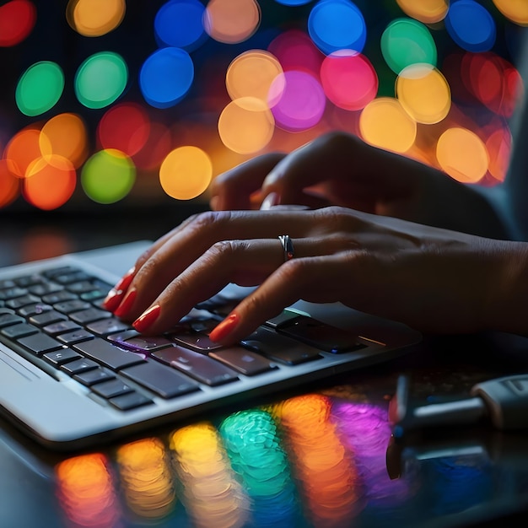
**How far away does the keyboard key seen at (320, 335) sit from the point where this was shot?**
38.0 centimetres

